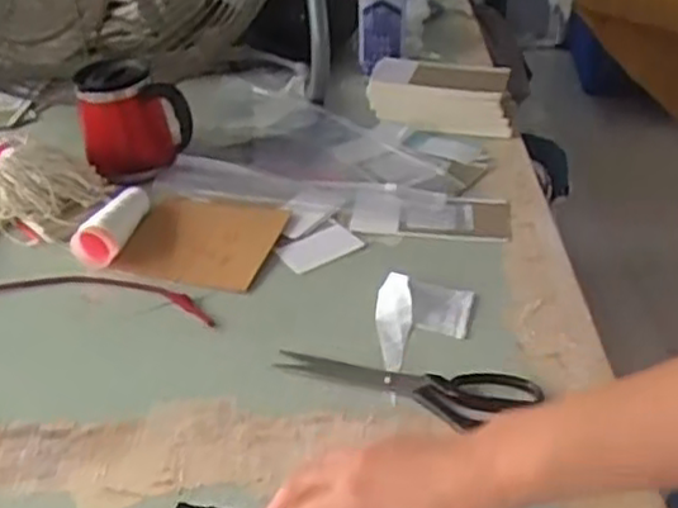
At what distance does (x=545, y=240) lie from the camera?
81.4 cm

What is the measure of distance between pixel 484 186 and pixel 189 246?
12.67 inches

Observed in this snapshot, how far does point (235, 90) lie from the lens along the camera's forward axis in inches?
41.61

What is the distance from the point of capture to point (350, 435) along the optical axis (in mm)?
620

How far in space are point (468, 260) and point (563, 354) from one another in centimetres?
14.5

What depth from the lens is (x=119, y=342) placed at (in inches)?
28.82

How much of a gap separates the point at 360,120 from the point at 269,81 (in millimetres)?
163

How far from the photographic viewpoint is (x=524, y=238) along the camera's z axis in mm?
828

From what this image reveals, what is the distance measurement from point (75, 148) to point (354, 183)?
1.249ft

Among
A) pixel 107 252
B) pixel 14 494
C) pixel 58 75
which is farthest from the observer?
pixel 58 75

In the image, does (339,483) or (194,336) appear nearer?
(339,483)

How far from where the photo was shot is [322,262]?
805mm

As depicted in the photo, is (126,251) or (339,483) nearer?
(339,483)

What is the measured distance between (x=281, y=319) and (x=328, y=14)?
478mm

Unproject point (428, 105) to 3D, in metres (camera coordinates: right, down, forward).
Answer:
(0.103, -0.169, 0.959)

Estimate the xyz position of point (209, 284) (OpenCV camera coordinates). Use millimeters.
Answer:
(-120, 29, 780)

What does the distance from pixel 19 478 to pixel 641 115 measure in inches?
79.50

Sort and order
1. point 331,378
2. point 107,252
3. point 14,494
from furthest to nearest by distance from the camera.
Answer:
point 107,252
point 331,378
point 14,494

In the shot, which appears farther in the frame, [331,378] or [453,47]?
[453,47]

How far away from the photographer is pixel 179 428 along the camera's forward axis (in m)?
0.634

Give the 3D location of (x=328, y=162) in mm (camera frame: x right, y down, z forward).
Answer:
(-11, -102, 943)

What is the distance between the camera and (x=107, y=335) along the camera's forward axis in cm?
73.6

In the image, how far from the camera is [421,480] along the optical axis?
1.377 ft
